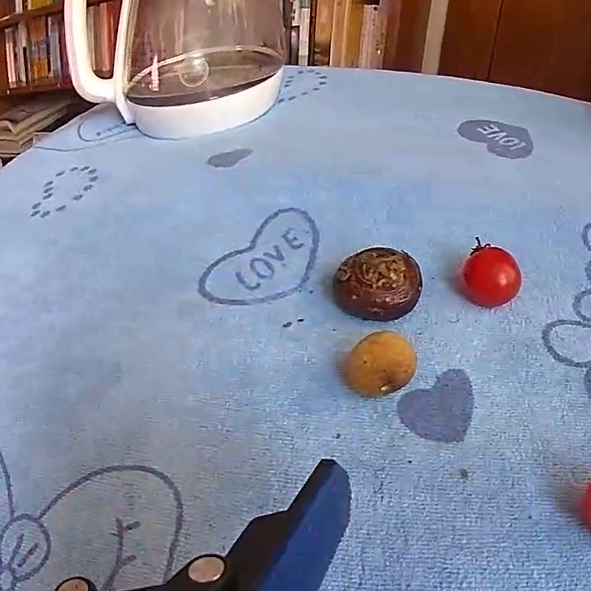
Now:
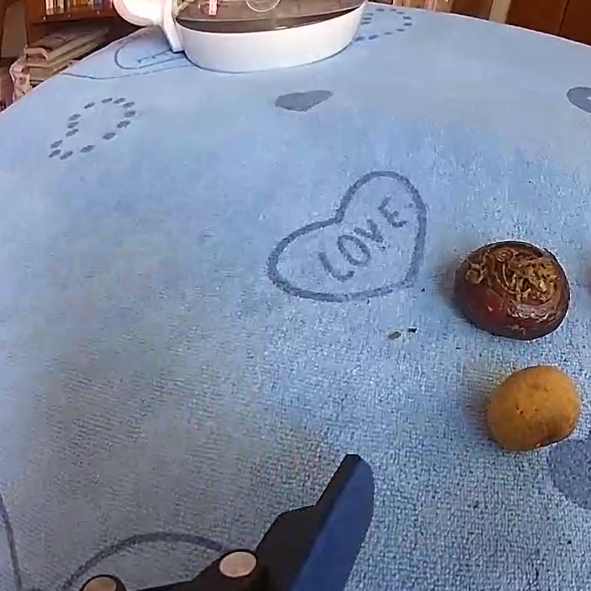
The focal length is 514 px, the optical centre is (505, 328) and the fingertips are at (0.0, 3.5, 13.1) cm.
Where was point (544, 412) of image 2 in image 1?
[380, 361]
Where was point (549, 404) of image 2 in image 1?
[384, 355]
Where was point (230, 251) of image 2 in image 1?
[170, 277]
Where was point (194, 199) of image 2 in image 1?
[143, 242]
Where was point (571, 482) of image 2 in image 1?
[415, 420]
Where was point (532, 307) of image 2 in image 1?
[386, 292]
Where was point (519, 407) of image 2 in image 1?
[363, 360]
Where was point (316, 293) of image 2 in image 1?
[231, 300]
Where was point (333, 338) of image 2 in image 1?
[242, 329]
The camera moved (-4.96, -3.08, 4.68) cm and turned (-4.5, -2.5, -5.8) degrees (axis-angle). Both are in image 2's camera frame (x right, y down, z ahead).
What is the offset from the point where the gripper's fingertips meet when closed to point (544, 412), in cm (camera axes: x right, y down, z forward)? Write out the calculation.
Same point in image 1: (380, 361)
Lens distortion: small
With the camera's turn undone = (380, 361) rotated by (4.5, 2.5, 5.8) degrees = (403, 309)
Disparity in x = 403 - 544 = -141 px
Pixels from centre = 403 - 505 = -102 px
Depth = (focal length * move right - pixels from centre * move ahead) / disparity = (514 * (-4.96) - (-102) * 4.68) / (-141) = (-2549.44 - (-477.36)) / (-141) = -2072.08 / (-141) = 14.7 cm
Right of the camera = (x - centre x) * depth / focal length = (544 - 505) * 14.7 / 514 = 1.1 cm
Down from the camera = (y - centre y) * depth / focal length = (412 - 328) * 14.7 / 514 = 2.4 cm
Offset = (right, down, depth) - fingertips = (1.1, 2.4, 14.7) - (0.0, 3.5, 13.1) = (1.1, -1.1, 1.6) cm
Is that point where the fingertips would close? no
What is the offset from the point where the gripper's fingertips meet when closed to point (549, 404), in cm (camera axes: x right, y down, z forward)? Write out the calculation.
Same point in image 1: (384, 355)
Lens distortion: small
With the camera's turn undone = (384, 355) rotated by (4.5, 2.5, 5.8) degrees = (407, 303)
Disparity in x = 407 - 549 = -142 px
Pixels from centre = 407 - 505 = -98 px
Depth = (focal length * move right - pixels from centre * move ahead) / disparity = (514 * (-4.96) - (-98) * 4.68) / (-142) = (-2549.44 - (-458.64)) / (-142) = -2090.8 / (-142) = 14.7 cm
Right of the camera = (x - centre x) * depth / focal length = (549 - 505) * 14.7 / 514 = 1.3 cm
Down from the camera = (y - centre y) * depth / focal length = (404 - 328) * 14.7 / 514 = 2.2 cm
Offset = (right, down, depth) - fingertips = (1.3, 2.2, 14.7) - (0.0, 3.5, 13.1) = (1.3, -1.3, 1.6) cm
Is that point where the fingertips would close? no
